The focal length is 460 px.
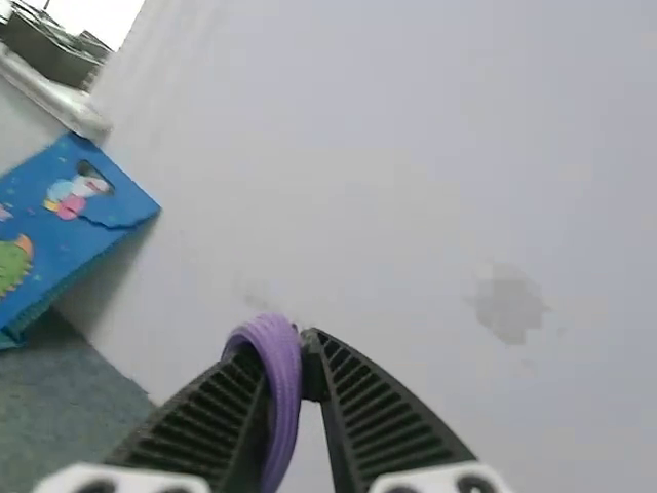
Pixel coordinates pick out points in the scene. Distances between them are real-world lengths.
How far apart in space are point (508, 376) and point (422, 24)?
379 millimetres

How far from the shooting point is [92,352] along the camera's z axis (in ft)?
2.097

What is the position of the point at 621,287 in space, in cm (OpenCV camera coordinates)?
(26.5, 3.7, 43.6)

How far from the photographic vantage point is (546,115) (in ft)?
1.492

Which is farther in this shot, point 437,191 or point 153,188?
point 153,188

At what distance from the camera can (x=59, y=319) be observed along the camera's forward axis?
66.1cm

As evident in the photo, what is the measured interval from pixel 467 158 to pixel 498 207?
0.197 feet

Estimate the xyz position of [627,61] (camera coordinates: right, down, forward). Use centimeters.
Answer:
(27.0, -17.4, 43.2)

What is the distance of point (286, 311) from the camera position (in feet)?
1.809

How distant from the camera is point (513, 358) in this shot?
467 millimetres

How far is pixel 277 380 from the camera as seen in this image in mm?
111

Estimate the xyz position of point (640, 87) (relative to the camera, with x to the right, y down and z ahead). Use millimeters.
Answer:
(279, -148, 429)

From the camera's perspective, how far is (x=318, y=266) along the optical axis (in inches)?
21.17

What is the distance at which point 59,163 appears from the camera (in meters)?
0.642

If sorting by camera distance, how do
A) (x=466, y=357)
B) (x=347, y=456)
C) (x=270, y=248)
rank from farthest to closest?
(x=270, y=248), (x=466, y=357), (x=347, y=456)

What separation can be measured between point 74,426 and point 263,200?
331 millimetres

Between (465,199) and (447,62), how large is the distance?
5.75 inches

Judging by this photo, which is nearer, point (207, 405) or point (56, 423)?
point (207, 405)

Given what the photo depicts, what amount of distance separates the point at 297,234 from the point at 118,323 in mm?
292

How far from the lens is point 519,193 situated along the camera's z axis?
1.519ft

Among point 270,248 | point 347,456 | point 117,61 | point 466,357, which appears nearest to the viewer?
point 347,456

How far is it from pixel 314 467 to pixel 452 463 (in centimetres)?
51.0
